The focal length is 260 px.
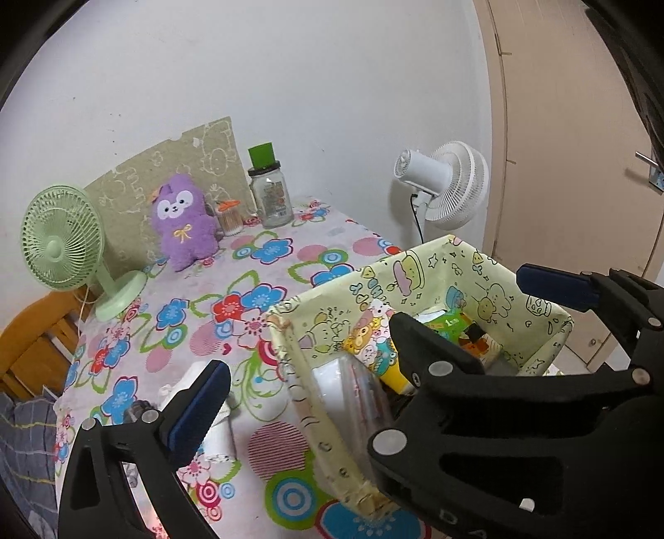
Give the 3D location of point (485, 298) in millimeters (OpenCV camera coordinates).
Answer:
(140, 8, 208)

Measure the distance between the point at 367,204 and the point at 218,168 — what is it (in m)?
0.473

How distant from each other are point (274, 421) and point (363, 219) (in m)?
0.718

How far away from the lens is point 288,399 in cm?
23.5

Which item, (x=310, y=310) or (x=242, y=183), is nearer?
(x=310, y=310)

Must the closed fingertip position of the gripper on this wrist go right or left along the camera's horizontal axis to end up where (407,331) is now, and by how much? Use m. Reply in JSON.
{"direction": "right", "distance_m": 0.027}

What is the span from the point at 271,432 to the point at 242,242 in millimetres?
415

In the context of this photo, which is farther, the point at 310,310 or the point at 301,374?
the point at 310,310

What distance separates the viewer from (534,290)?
0.388ft

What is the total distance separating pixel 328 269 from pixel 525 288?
29.6cm

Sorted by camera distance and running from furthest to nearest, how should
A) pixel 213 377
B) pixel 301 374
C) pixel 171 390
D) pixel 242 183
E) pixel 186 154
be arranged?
1. pixel 242 183
2. pixel 186 154
3. pixel 171 390
4. pixel 301 374
5. pixel 213 377

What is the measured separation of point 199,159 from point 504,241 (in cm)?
128.2

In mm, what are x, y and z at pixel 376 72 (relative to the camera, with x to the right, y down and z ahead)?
(125, -652, 554)

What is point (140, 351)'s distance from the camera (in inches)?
12.23

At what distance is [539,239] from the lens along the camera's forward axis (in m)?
0.831

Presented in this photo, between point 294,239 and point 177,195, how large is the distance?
0.955ft

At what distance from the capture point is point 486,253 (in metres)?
1.189

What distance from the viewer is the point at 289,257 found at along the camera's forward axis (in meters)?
0.436

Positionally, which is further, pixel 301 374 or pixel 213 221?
pixel 213 221

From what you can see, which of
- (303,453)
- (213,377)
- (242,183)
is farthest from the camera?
(242,183)

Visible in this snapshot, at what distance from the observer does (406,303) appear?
9.61 inches

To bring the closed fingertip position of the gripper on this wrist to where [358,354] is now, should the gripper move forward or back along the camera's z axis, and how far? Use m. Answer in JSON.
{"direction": "forward", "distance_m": 0.069}

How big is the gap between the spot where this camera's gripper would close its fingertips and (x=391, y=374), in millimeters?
60

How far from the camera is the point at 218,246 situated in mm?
530

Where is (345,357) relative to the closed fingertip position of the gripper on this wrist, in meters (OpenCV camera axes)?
(0.010, 0.031, 0.111)

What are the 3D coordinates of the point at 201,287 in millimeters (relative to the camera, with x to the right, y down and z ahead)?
(-239, -3, 414)

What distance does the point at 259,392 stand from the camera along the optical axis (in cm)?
24.3
